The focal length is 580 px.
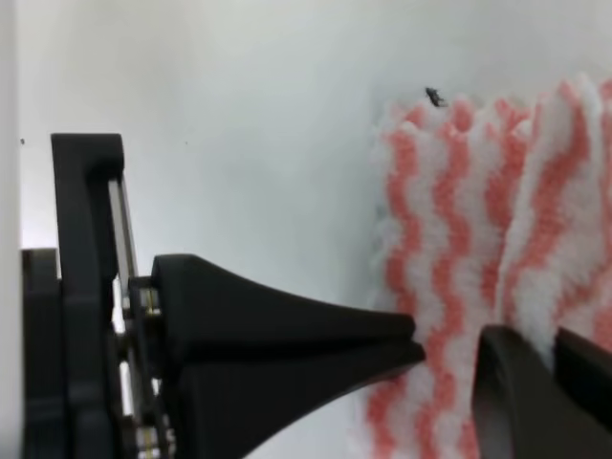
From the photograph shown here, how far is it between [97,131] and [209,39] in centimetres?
6.3

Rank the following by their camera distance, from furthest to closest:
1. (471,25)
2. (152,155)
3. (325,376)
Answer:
(152,155) > (471,25) > (325,376)

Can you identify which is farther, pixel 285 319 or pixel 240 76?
pixel 240 76

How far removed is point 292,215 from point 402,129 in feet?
0.17

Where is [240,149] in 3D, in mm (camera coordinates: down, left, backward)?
(-34, 19, -204)

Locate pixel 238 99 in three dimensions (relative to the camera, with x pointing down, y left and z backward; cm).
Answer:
(-5.1, 2.0, -20.3)

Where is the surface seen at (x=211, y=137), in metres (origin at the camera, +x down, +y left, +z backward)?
(-0.039, 0.030, -0.210)

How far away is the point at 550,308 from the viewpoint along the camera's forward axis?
108 mm

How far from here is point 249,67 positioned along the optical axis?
0.20 meters

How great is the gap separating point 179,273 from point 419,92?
94mm

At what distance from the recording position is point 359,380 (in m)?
0.13

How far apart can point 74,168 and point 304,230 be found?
7.9 centimetres

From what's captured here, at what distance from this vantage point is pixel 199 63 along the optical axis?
0.21 meters

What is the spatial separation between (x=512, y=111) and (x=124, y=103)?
148mm

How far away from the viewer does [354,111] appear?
18.3cm

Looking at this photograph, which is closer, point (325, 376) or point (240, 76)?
point (325, 376)

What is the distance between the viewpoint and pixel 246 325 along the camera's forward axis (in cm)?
12.1

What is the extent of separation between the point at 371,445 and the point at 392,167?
2.88 inches

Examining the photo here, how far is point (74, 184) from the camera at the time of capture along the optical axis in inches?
5.28

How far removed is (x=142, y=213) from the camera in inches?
8.93

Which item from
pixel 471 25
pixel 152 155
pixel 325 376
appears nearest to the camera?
pixel 325 376

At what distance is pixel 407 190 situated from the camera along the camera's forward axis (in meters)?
0.15

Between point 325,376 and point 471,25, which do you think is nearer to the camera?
point 325,376
